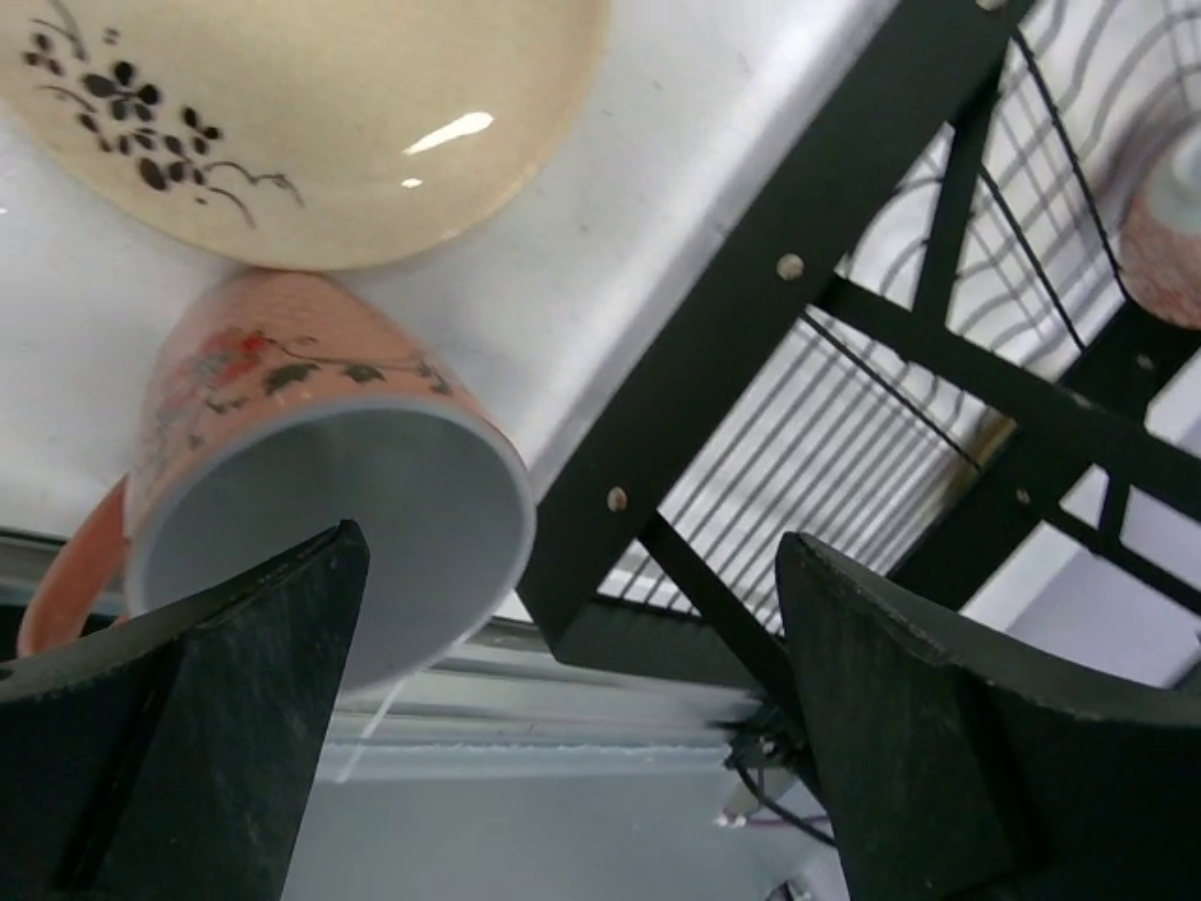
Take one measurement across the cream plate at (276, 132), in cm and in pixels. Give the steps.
Real size ≈ 12.7 cm
Edge pixels: (36, 135), (562, 135)
Size in pixels = 562 − 36 = 526 px
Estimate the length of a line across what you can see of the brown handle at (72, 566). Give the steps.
Real size ≈ 1.3 cm
Edge pixels: (56, 556), (103, 586)
Size in pixels = √((103 − 56)² + (586 − 556)²) = 56 px
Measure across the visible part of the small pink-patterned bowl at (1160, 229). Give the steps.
Real size ≈ 7.7 cm
Edge pixels: (1160, 156), (1160, 318)
Size in pixels = 318 − 156 = 162 px
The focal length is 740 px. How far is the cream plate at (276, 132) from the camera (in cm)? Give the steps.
Distance from the camera = focal length × real size ÷ size in pixels = 740 × 12.7 ÷ 526 = 17.9 cm
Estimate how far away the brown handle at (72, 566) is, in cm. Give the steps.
Distance from the camera = focal length × real size ÷ size in pixels = 740 × 1.3 ÷ 56 = 17.2 cm
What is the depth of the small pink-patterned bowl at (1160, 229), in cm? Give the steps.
Distance from the camera = focal length × real size ÷ size in pixels = 740 × 7.7 ÷ 162 = 35.2 cm
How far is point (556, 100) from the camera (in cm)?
21.1
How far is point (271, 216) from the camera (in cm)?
19.3
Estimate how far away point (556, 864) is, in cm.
51.3
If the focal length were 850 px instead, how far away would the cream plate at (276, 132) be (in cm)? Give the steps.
Distance from the camera = focal length × real size ÷ size in pixels = 850 × 12.7 ÷ 526 = 20.5 cm
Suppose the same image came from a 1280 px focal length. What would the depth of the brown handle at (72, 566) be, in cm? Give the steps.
Distance from the camera = focal length × real size ÷ size in pixels = 1280 × 1.3 ÷ 56 = 29.7 cm
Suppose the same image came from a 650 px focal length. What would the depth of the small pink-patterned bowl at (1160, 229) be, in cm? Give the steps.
Distance from the camera = focal length × real size ÷ size in pixels = 650 × 7.7 ÷ 162 = 30.9 cm
